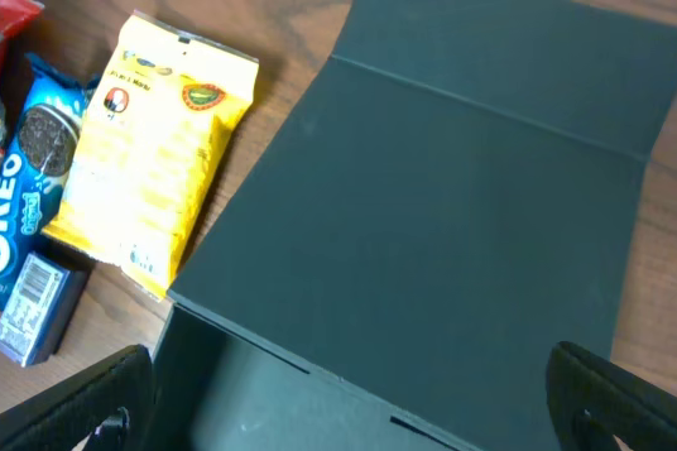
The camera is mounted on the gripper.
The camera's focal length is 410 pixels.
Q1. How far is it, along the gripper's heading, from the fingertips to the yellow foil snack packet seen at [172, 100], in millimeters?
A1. 205 millimeters

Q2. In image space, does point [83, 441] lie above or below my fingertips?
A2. below

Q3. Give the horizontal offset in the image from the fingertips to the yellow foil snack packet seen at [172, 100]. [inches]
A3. left: 4.5 inches

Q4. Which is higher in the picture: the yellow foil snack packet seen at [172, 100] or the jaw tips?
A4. the yellow foil snack packet seen at [172, 100]

